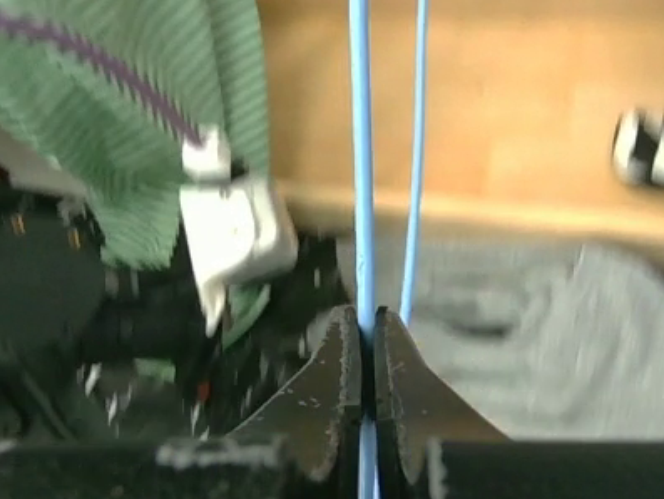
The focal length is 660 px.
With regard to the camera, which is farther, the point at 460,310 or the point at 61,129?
the point at 460,310

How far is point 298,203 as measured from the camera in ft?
1.68

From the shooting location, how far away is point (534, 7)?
21.79 inches

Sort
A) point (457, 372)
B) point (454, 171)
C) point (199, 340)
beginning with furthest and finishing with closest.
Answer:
point (454, 171)
point (457, 372)
point (199, 340)

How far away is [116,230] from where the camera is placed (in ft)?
1.91

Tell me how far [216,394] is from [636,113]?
40.2cm

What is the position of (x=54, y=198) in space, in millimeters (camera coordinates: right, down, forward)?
(-265, -49, 643)

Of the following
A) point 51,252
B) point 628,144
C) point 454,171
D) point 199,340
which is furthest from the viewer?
point 454,171

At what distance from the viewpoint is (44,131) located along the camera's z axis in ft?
1.32

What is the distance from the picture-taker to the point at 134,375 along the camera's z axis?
1.790ft

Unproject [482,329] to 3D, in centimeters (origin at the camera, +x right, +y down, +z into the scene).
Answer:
(10.6, 5.6, 45.5)

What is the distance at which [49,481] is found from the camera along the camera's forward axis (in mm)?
34

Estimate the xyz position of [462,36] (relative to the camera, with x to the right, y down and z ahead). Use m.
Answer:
(0.118, -0.193, 0.583)

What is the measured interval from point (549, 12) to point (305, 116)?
0.767ft

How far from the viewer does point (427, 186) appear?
53.5 centimetres

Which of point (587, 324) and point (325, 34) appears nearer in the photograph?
point (587, 324)

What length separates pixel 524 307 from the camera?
0.43 metres

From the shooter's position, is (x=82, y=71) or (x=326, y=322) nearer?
(x=82, y=71)

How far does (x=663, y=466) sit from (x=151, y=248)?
1.792 ft

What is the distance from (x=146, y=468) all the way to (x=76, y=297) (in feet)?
0.88

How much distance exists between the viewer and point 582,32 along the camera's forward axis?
551 mm

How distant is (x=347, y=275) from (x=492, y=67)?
8.83 inches
